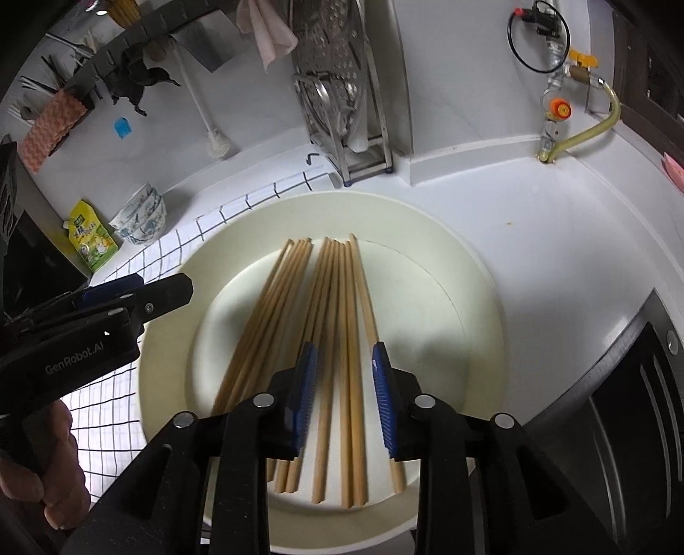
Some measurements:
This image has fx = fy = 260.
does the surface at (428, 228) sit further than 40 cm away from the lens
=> no
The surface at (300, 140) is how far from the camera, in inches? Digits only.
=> 19.3
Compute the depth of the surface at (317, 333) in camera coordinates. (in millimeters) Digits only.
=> 220
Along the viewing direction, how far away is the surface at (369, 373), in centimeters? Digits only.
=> 19.5
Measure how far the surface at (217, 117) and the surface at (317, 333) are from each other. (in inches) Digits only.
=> 18.7
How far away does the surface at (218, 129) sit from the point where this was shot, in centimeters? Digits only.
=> 41.4
